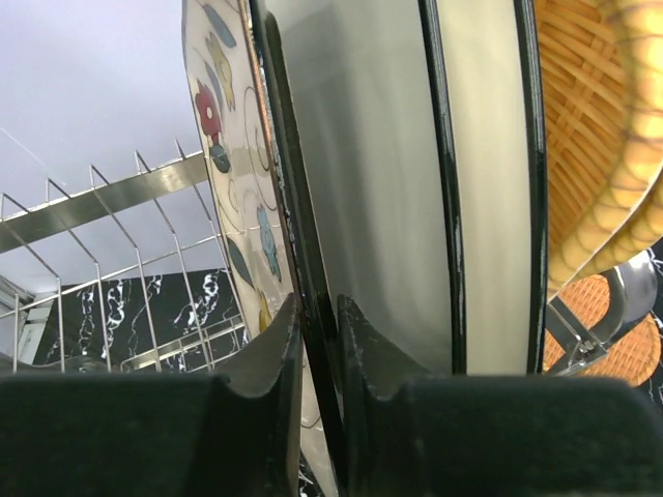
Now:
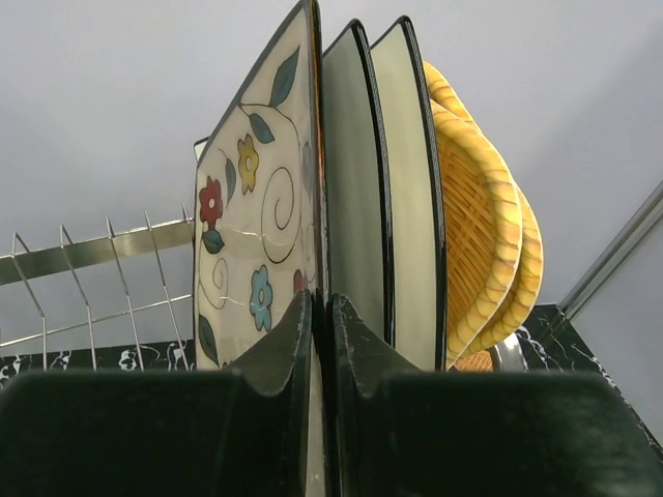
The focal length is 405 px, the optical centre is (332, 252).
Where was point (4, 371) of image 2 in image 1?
[111, 293]
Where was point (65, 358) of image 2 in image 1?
[158, 282]
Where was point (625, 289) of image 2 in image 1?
out of view
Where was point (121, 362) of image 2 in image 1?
[205, 285]
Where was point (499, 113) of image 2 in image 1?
out of view
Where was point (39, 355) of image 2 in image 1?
[137, 279]
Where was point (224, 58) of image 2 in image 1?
out of view
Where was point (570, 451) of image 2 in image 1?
on the gripper
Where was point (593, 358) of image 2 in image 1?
out of view
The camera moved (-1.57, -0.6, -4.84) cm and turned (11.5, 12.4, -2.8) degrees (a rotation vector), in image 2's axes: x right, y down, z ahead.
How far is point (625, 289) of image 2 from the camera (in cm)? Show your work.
In image 1: out of view, so can't triangulate
Depth by eye ≈ 72.6 cm
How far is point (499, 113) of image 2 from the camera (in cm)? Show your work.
In image 1: out of view, so can't triangulate
Depth by eye ≈ 48.8 cm
